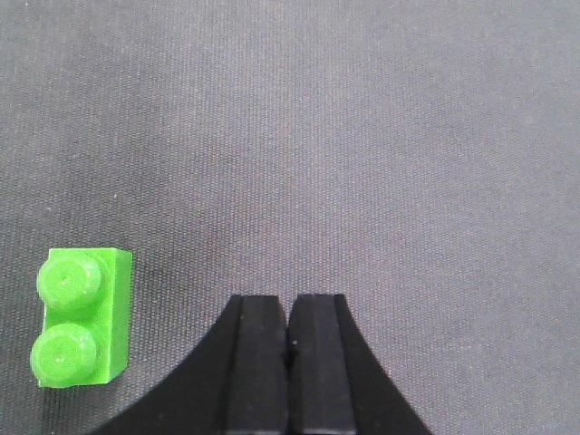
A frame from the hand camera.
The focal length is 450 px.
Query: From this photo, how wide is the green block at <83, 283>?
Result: 1.6in
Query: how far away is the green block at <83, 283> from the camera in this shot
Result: 8.0in
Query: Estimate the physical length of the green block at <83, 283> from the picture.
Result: 2.3in
